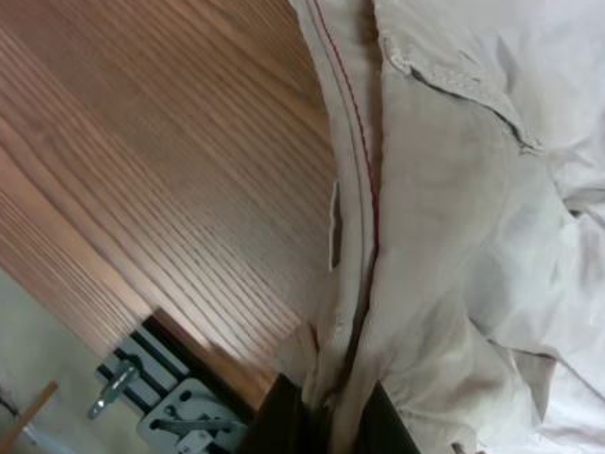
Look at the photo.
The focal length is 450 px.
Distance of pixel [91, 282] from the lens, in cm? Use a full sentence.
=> As far as I can tell, pixel [91, 282] is 35.7 cm from the camera.
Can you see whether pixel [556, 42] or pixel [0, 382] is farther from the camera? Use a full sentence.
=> Looking at pixel [556, 42] and pixel [0, 382], the one further back is pixel [0, 382].
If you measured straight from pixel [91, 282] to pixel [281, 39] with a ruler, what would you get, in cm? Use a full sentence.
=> Measured in 3D, the distance from pixel [91, 282] to pixel [281, 39] is 23.3 cm.
